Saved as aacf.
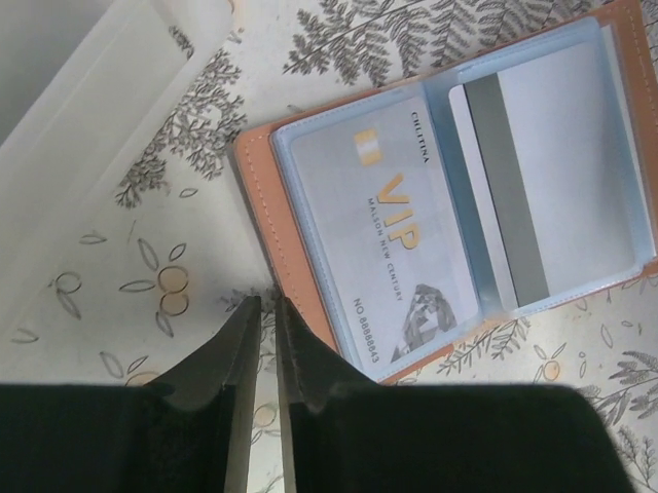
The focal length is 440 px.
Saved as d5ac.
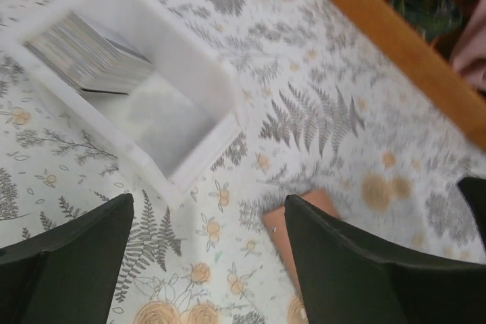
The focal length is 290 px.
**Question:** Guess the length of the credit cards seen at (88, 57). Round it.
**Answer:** Tip to tip, the credit cards seen at (88, 57) measures about 9 cm.

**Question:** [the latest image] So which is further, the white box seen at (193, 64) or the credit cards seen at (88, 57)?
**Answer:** Out of the white box seen at (193, 64) and the credit cards seen at (88, 57), the one further from the camera is the white box.

